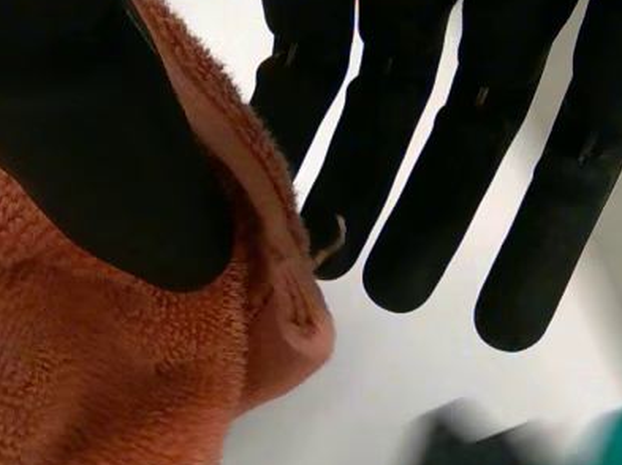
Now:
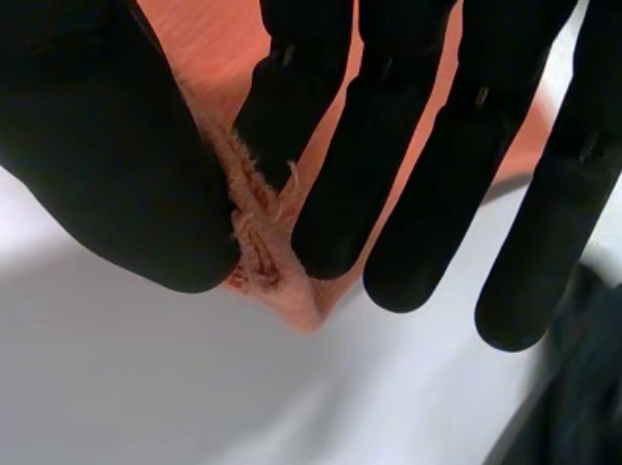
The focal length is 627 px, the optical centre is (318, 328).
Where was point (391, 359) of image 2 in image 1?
out of view
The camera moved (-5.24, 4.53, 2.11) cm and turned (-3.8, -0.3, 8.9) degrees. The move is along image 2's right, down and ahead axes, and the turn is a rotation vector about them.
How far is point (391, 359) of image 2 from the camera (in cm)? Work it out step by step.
Same point in image 1: out of view, so can't triangulate
Depth ≈ 24.6 cm
